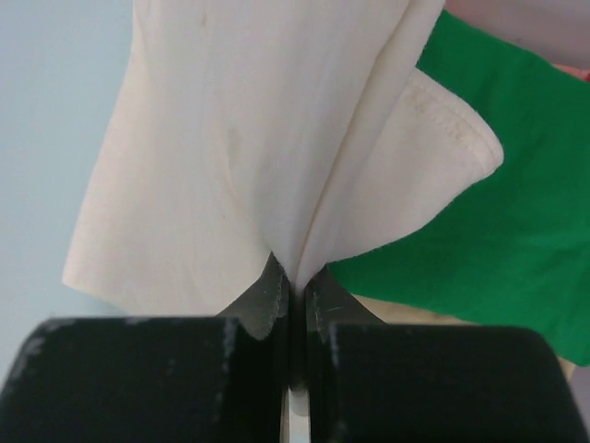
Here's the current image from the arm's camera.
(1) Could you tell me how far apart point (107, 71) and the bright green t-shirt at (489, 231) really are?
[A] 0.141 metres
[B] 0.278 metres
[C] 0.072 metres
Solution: [B] 0.278 metres
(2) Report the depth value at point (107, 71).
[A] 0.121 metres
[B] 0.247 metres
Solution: [B] 0.247 metres
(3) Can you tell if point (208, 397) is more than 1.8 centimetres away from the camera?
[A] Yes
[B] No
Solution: [A] Yes
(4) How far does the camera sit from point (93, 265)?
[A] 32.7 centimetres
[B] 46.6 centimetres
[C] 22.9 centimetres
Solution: [C] 22.9 centimetres
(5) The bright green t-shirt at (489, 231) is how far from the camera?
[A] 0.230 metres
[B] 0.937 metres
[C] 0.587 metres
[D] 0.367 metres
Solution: [A] 0.230 metres
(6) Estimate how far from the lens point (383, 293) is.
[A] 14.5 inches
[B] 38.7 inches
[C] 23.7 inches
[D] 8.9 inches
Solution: [D] 8.9 inches
